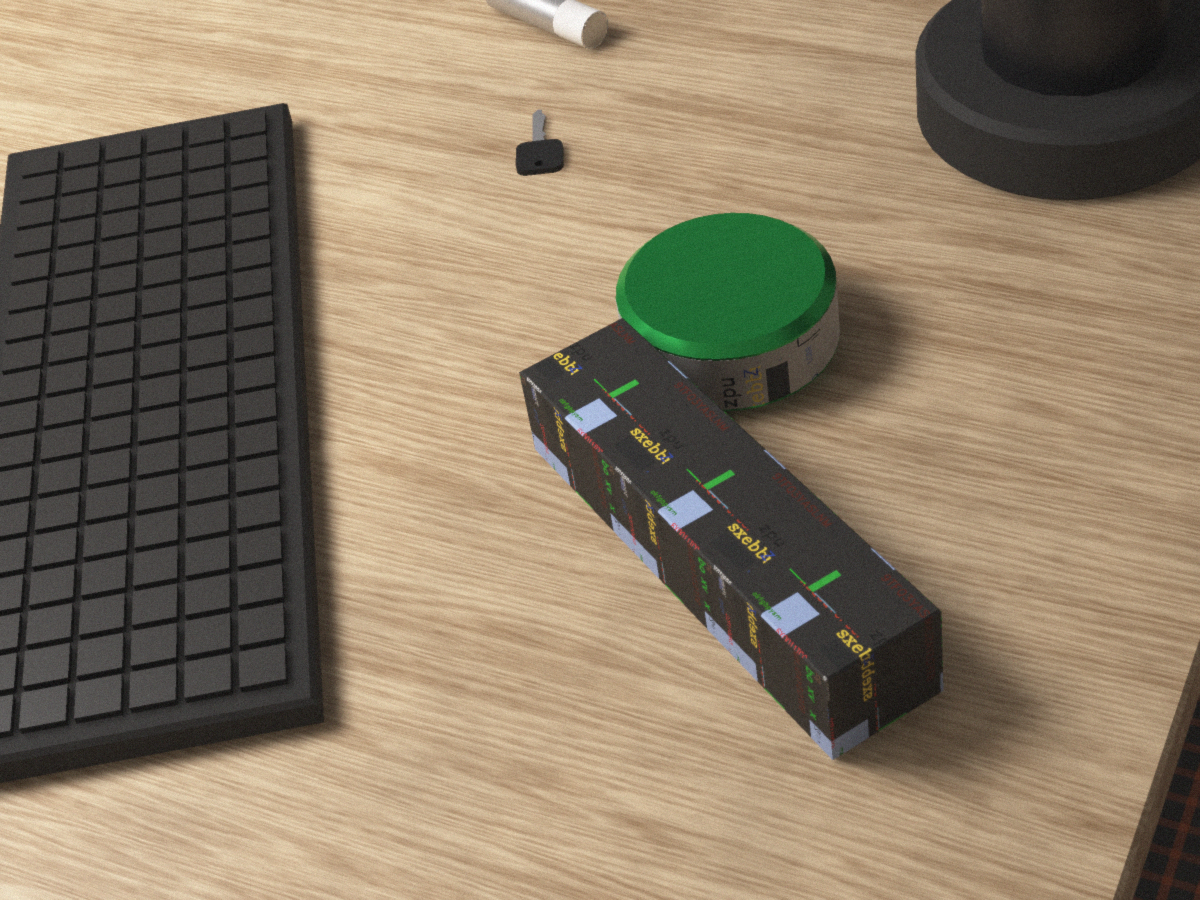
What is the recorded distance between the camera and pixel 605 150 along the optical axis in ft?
3.089

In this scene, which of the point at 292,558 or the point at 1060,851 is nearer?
the point at 1060,851

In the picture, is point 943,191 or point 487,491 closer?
point 487,491

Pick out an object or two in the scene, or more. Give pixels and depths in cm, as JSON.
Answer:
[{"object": "keyboard", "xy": [154, 446], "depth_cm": 81.6}, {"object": "key", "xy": [539, 151], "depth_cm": 94.2}]

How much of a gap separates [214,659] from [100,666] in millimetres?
41

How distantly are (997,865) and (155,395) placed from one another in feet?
1.240

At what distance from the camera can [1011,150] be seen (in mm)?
865

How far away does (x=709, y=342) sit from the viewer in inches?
31.13

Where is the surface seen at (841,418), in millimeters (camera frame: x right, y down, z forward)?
(91, -12, 804)

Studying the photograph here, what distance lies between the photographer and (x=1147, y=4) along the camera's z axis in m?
0.848

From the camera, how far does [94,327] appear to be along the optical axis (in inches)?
34.52

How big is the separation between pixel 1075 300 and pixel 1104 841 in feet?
0.830

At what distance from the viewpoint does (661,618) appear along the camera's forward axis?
0.745 m

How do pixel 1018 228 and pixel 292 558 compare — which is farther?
pixel 1018 228

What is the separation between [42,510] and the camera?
799 millimetres

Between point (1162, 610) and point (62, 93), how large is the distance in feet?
1.939

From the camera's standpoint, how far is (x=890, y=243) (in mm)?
872

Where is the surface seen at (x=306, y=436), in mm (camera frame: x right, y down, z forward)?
(-113, -5, 824)
